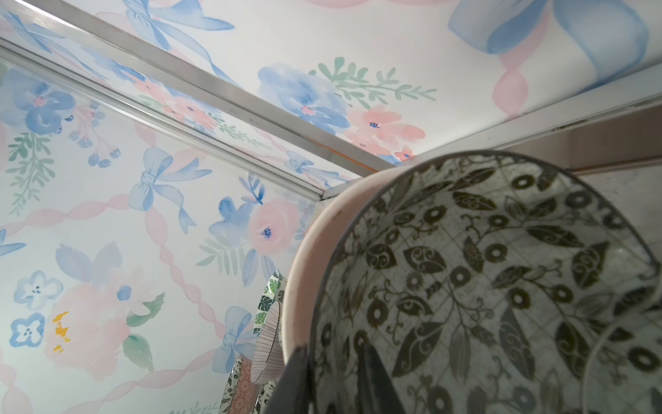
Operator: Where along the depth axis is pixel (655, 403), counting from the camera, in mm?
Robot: Maybe 97 mm.
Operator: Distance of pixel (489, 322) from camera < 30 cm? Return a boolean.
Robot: true
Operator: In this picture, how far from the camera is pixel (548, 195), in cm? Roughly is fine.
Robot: I'd estimate 11 cm.
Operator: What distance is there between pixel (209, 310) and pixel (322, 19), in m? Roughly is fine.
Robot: About 0.68 m, straight-line.
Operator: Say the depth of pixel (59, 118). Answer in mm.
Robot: Approximately 660 mm.
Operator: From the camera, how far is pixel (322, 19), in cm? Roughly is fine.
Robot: Pixel (322, 19) sits about 25 cm away.
